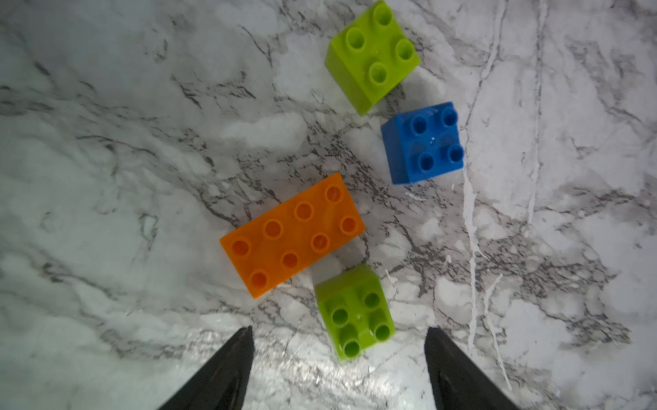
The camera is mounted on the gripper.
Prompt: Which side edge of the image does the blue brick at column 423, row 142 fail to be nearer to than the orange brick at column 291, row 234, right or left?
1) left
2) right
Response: 1) left

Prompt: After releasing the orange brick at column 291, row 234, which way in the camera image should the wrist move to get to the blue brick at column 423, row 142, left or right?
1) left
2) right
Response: 2) right

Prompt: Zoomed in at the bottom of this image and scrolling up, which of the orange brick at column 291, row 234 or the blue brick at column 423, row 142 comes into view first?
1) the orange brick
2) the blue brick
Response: 1) the orange brick

